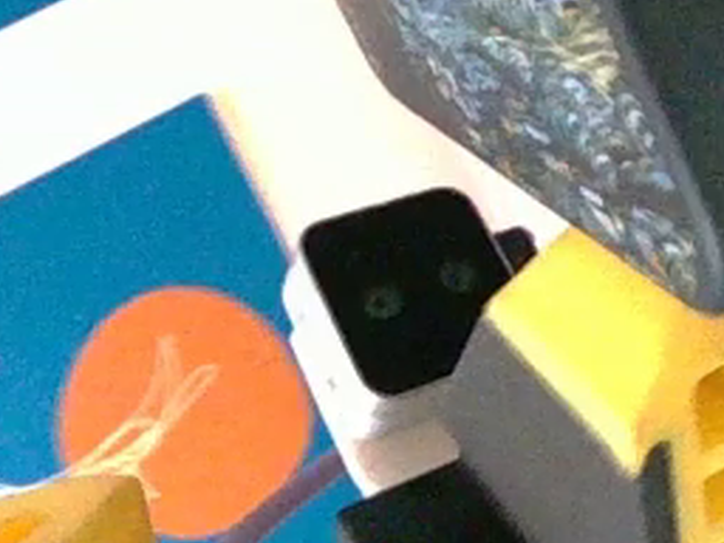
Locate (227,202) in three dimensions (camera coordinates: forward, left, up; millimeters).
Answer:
(775, 90, 49)

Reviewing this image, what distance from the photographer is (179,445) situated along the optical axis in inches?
29.87

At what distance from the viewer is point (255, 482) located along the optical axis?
752 mm

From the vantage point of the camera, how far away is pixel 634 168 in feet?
0.309

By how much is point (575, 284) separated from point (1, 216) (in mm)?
691

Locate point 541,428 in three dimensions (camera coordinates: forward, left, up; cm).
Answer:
(15.4, -2.5, -2.1)

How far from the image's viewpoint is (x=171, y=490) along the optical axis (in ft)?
2.479

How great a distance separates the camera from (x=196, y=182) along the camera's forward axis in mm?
778

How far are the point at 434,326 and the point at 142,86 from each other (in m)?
0.601

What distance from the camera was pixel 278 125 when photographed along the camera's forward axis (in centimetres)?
78.0

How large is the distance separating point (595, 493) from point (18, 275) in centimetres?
68.1

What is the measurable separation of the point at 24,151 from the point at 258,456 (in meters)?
0.263

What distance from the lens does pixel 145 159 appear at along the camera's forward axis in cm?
78.2

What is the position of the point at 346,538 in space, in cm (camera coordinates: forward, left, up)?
(19.5, 0.2, -4.4)

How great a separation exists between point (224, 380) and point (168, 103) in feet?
0.638

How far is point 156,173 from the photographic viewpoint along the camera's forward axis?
0.780m

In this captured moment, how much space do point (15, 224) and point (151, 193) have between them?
0.092 m

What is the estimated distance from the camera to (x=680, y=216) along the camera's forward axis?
3.52 inches
